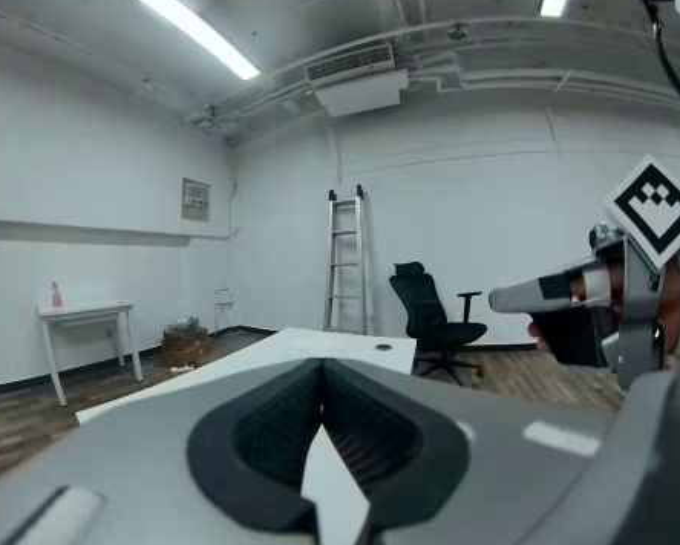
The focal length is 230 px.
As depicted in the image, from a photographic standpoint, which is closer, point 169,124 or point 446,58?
point 446,58

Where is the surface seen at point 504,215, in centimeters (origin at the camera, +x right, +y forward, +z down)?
(158.2, 194.6, -52.1)

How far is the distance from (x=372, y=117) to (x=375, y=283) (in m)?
1.863

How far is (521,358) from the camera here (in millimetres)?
1822

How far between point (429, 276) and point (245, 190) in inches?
98.82

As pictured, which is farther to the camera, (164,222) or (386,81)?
(164,222)

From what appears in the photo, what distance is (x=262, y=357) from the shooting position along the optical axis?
708 mm

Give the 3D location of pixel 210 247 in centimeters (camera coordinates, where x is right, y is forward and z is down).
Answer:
(-165.3, 267.3, -31.1)

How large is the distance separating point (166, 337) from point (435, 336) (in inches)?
97.02

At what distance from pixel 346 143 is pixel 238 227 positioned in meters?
1.783

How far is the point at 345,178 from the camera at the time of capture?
7.975 feet

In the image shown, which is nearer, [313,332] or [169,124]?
[313,332]

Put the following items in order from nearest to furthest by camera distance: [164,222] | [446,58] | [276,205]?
[446,58] < [164,222] < [276,205]

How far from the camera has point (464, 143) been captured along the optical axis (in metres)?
1.998

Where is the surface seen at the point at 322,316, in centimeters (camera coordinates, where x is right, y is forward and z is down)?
(-19.8, 262.0, 50.3)

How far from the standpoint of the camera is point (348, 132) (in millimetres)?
2373

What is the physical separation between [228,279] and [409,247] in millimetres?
2377

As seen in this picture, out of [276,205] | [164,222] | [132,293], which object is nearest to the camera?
[132,293]

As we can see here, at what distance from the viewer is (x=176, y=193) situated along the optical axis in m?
2.137

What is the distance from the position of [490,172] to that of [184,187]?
3.299 m

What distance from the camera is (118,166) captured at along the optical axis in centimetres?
147.3

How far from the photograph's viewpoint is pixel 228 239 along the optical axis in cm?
295.5

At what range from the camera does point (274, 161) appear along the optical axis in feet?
8.782
